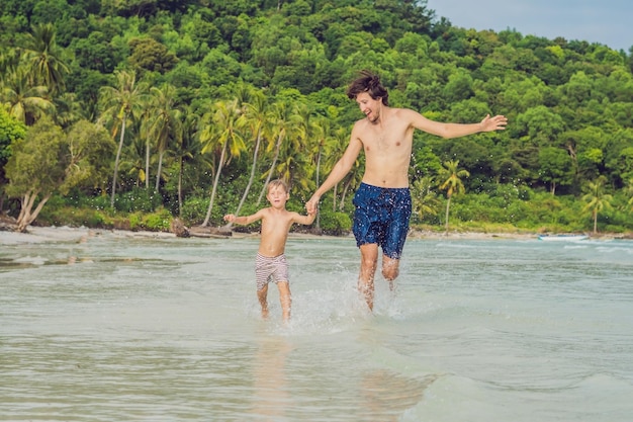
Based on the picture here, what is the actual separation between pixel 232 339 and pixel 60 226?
1578 inches

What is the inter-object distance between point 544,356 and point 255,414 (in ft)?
9.28

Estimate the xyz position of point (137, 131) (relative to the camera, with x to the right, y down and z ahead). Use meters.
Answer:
(-11.19, -4.98, 60.56)

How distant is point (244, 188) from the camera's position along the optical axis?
213ft

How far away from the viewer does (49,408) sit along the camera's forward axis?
16.0ft

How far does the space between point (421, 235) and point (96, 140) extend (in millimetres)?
35772

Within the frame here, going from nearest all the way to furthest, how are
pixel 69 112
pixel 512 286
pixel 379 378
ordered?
pixel 379 378 → pixel 512 286 → pixel 69 112

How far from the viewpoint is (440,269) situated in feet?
69.9

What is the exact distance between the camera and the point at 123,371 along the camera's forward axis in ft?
19.7

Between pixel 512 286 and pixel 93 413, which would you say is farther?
pixel 512 286

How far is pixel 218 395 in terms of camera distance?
17.5ft

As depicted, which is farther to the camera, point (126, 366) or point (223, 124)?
point (223, 124)

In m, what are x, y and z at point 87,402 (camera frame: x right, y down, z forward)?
(-1.19, 0.99, 5.05)

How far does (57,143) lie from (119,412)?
117ft

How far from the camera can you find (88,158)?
40.8 metres

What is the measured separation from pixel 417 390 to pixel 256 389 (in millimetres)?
919

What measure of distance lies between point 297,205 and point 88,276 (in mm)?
50873

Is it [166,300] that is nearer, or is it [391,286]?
[391,286]

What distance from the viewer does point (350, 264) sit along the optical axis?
24.0 m

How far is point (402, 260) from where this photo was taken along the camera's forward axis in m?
25.3

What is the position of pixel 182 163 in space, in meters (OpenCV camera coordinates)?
(-8.57, -3.04, 62.16)

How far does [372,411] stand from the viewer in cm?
495

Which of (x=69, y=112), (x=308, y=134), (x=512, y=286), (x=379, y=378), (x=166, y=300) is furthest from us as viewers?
(x=308, y=134)
